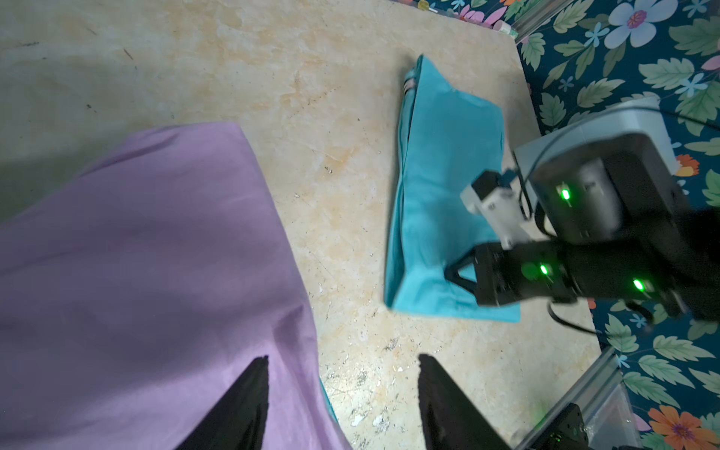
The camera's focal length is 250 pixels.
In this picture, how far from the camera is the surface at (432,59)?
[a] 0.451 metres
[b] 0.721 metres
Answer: a
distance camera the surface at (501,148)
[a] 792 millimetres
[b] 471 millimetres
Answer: b
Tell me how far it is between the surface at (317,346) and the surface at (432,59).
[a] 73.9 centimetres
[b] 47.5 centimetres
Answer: b
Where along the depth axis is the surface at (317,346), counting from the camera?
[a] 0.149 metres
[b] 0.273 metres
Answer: b
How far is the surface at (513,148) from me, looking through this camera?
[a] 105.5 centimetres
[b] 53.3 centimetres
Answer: b
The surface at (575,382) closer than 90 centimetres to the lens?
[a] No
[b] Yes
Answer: b
